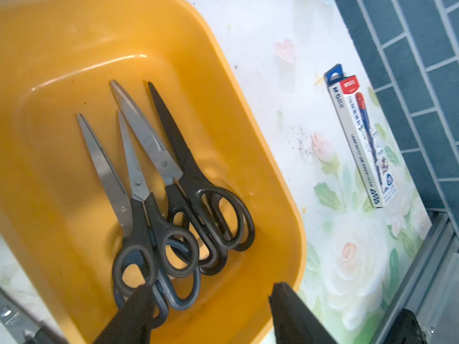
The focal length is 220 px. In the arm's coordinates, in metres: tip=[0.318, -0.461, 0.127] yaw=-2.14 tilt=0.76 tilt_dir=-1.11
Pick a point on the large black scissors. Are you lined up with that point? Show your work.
Large black scissors: pixel (141, 251)
Spot straight below the gripper: (164, 248)
Gap right in the picture ≈ -0.017 m
Gap up in the picture ≈ -0.001 m
Picture right, in the arm's axes = (cos(yaw), sin(yaw)) = (cos(-2.14), sin(-2.14)) = (-0.539, -0.842)
Picture up, in the arm's axes = (-sin(yaw), cos(yaw)) = (0.842, -0.539)
Move = gap right × picture right + gap up × picture up = -0.017 × (-0.539, -0.842) + (-0.001) × (0.842, -0.539) = (0.008, 0.015) m
New position = tip + move = (0.318, -0.461) + (0.008, 0.015) = (0.326, -0.446) m
Distance to move = √(0.008² + 0.015²) = 0.017 m
Lined up (within 0.02 m)? 0.017 < 0.02, so yes
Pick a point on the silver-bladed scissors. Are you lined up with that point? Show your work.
Silver-bladed scissors: pixel (29, 332)
Spot straight below the gripper: (164, 248)
Gap right in the picture ≈ -0.085 m
Gap up in the picture ≈ -0.049 m
Picture right, in the arm's axes = (cos(yaw), sin(yaw)) = (cos(-2.14), sin(-2.14)) = (-0.539, -0.842)
Picture up, in the arm's axes = (-sin(yaw), cos(yaw)) = (0.842, -0.539)
Move = gap right × picture right + gap up × picture up = -0.085 × (-0.539, -0.842) + (-0.049) × (0.842, -0.539) = (0.005, 0.098) m
New position = tip + move = (0.318, -0.461) + (0.005, 0.098) = (0.323, -0.363) m
Distance to move = √(0.005² + 0.098²) = 0.098 m
Lined up (within 0.02 m)? 0.098 ≥ 0.02, so no
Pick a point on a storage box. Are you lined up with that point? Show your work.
Storage box: pixel (347, 98)
Spot straight below the gripper: (164, 248)
Gap right in the picture ≈ 0.250 m
Gap up in the picture ≈ 0.160 m
Picture right, in the arm's axes = (cos(yaw), sin(yaw)) = (cos(-2.14), sin(-2.14)) = (-0.539, -0.842)
Picture up, in the arm's axes = (-sin(yaw), cos(yaw)) = (0.842, -0.539)
Move = gap right × picture right + gap up × picture up = 0.250 × (-0.539, -0.842) + 0.160 × (0.842, -0.539) = (0.000, -0.297) m
New position = tip + move = (0.318, -0.461) + (0.000, -0.297) = (0.318, -0.758) m
Distance to move = √(0.000² + (-0.297)²) = 0.297 m
Lined up (within 0.02 m)? 0.297 ≥ 0.02, so no
